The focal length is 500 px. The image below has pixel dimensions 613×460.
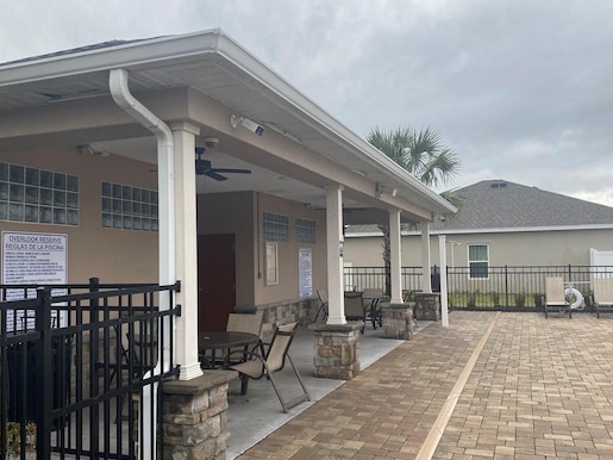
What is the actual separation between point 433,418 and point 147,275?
382 centimetres

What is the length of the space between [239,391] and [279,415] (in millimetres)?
1032

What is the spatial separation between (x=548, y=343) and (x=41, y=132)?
9025 millimetres

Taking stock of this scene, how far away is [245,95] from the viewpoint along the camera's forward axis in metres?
3.73

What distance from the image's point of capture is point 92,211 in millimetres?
5574

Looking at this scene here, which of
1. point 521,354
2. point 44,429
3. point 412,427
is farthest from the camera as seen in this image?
point 521,354

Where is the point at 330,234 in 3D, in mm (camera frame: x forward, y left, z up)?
(6844, -326, -59)

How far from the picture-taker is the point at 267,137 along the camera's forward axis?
4595mm

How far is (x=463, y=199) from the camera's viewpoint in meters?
15.9

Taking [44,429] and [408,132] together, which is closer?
[44,429]

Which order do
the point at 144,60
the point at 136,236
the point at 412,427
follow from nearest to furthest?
1. the point at 144,60
2. the point at 412,427
3. the point at 136,236

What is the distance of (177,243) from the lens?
3.58 meters

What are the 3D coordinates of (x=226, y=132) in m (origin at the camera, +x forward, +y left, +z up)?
(3.95, 0.63, 0.76)

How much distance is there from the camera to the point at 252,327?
6.46 metres

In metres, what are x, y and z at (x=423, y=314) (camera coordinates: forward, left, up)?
(12.97, -3.04, -2.19)

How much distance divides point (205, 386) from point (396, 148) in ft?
38.6

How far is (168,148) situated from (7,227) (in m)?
2.27

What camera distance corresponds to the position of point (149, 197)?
255 inches

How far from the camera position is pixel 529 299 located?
15766mm

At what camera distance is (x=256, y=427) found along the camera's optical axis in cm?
459

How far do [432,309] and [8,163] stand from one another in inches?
412

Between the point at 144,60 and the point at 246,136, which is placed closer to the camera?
the point at 144,60

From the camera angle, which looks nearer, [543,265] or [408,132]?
[408,132]
